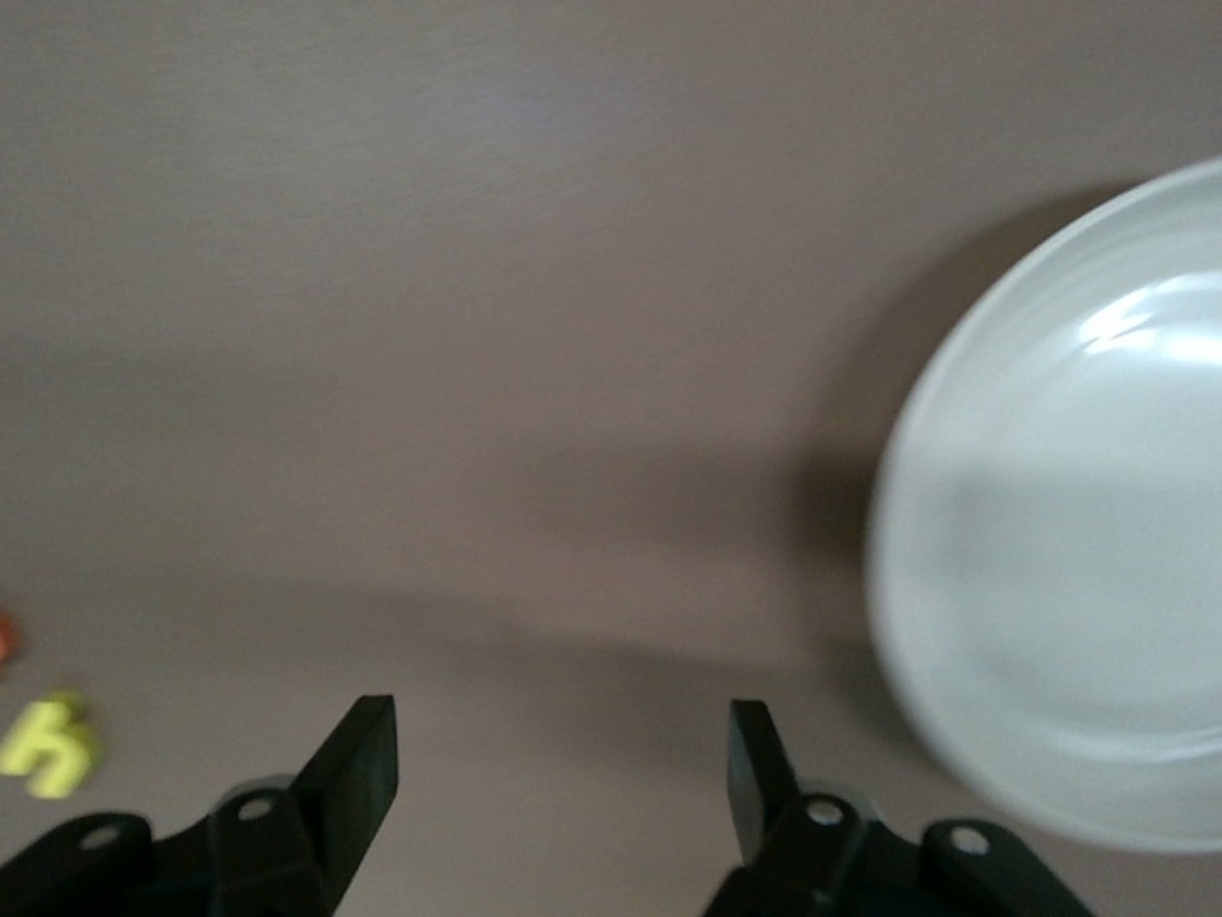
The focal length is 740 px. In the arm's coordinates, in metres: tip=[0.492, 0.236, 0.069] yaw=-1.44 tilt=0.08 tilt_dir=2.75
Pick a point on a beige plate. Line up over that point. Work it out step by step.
Beige plate: at (1070, 595)
Spot straight below the gripper: (589, 604)
Gap right in the picture ≈ 0.149 m
Gap up in the picture ≈ 0.005 m
Picture right, in the arm's axes = (cos(yaw), sin(yaw)) = (cos(-1.44), sin(-1.44)) = (0.130, -0.991)
Picture up, in the arm's axes = (-sin(yaw), cos(yaw)) = (0.991, 0.130)
Move = gap right * picture right + gap up * picture up = 0.149 * (0.130, -0.991) + 0.005 * (0.991, 0.130) = (0.024, -0.147) m
Goal = tip + move = (0.492, 0.236) + (0.024, -0.147) = (0.516, 0.089) m
Distance to move = sqrt(0.024^2 + (-0.147)^2) = 0.149 m
Lined up before moving (within 0.02 m)? 0.149 >= 0.02, so no
